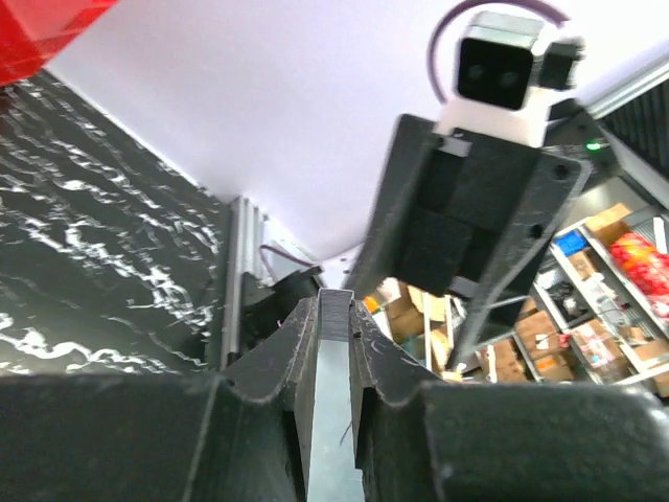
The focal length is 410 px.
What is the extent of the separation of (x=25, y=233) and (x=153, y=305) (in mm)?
159

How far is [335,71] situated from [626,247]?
3.730 meters

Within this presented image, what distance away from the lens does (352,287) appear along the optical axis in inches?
7.91

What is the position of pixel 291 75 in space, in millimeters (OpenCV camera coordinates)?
(-77, -306, 694)

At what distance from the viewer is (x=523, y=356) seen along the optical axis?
3615mm

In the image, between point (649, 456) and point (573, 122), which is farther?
point (573, 122)

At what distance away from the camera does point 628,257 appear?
342.0 cm

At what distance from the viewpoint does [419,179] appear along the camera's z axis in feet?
0.762

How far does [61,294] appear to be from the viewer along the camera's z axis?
424 mm

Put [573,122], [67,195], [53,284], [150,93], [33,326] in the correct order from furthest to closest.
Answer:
[150,93] > [67,195] > [53,284] > [33,326] > [573,122]

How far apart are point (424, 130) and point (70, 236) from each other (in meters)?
0.432

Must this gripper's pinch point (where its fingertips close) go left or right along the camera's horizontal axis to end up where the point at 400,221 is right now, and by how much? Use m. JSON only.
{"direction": "right", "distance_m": 0.039}

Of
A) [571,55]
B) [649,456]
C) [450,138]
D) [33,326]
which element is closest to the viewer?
[649,456]

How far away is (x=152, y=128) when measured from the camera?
70.8 cm

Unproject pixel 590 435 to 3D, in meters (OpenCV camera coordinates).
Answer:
(0.020, 0.014, 0.031)

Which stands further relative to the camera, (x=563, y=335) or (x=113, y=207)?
(x=563, y=335)

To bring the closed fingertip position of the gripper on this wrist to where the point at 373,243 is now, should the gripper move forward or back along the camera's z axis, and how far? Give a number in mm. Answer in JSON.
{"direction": "forward", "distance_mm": 62}

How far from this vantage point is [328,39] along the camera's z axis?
657 millimetres

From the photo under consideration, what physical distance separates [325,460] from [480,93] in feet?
1.936

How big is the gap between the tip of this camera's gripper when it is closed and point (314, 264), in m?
0.841

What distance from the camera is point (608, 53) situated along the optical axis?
72.8 centimetres

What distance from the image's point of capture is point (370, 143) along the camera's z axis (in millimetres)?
810

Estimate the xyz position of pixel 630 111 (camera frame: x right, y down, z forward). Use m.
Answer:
(2.756, -1.341, 3.768)

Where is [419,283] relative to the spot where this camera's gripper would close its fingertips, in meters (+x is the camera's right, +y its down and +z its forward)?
(0.055, -0.001, 0.108)

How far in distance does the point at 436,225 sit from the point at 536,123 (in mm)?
80

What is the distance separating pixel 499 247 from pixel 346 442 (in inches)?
24.05

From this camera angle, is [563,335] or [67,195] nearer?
[67,195]
